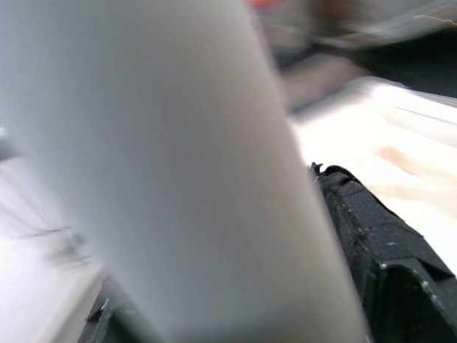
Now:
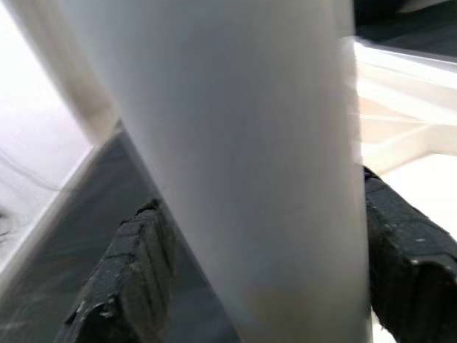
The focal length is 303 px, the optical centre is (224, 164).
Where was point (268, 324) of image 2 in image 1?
out of view
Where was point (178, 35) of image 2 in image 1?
out of view
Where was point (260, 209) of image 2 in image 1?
out of view
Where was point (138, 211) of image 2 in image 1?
on the gripper
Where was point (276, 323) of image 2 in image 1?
out of view
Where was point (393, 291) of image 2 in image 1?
on the gripper
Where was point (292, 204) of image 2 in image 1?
out of view
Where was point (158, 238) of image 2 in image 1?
on the gripper
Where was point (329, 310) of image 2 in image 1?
out of view
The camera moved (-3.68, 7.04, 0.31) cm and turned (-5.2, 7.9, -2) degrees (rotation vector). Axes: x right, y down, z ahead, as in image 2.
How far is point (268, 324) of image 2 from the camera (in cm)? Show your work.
Same point in image 1: out of view, so can't triangulate
Depth ≈ 6.4 cm
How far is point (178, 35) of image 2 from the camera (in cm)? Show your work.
Same point in image 1: out of view, so can't triangulate
Depth ≈ 4.1 cm
